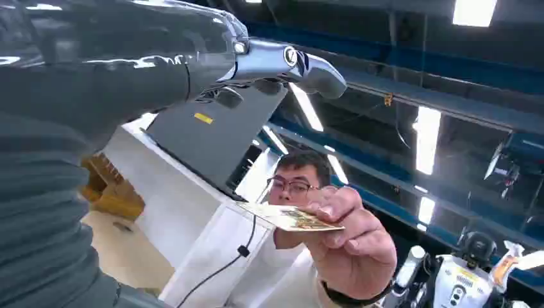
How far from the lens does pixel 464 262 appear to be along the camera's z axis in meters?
1.705

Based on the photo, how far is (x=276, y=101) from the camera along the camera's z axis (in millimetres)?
584

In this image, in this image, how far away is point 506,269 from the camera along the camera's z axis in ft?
5.226

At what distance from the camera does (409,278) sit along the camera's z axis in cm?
181.7

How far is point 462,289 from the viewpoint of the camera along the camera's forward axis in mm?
1621

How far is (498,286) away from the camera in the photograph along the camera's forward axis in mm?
1597

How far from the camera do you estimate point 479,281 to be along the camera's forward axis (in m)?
1.613

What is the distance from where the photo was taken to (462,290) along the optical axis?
5.304 ft
